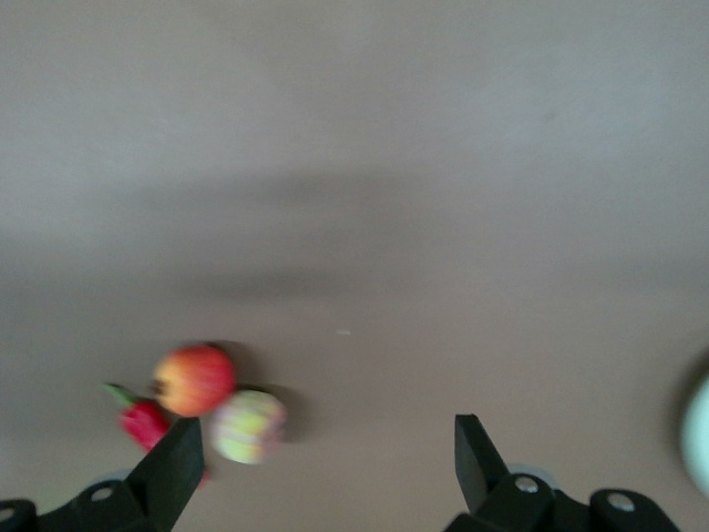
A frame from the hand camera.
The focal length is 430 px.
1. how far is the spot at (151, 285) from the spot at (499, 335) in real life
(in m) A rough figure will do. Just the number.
0.40
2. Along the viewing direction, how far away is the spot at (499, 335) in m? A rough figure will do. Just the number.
0.45
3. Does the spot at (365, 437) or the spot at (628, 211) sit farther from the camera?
spot at (365, 437)
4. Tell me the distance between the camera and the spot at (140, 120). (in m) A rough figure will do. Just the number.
0.46
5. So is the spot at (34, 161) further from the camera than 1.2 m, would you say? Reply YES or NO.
NO
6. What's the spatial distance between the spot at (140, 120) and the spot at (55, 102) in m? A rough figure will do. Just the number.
0.10
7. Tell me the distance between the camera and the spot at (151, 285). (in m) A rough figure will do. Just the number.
0.51
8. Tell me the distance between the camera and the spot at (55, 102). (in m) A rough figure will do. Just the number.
0.46
